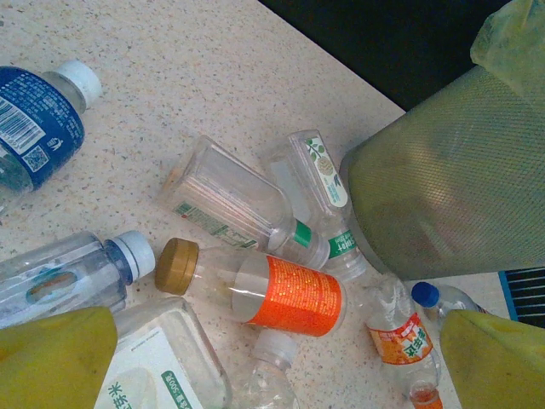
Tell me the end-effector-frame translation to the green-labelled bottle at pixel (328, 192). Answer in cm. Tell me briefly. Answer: Shift 5.0 centimetres right, 6.8 centimetres down and 23.5 centimetres forward.
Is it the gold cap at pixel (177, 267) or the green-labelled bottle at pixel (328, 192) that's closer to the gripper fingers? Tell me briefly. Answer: closer: the gold cap
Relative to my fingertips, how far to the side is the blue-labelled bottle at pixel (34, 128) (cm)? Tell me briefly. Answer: 13.6 centimetres left, approximately.
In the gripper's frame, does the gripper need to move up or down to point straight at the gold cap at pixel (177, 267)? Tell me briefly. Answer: The gripper should go down.
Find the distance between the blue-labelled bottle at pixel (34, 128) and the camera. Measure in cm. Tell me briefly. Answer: 18.3 centimetres from the camera.
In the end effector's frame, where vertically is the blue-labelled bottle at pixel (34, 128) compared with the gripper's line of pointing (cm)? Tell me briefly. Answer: Go 2.7 centimetres up.
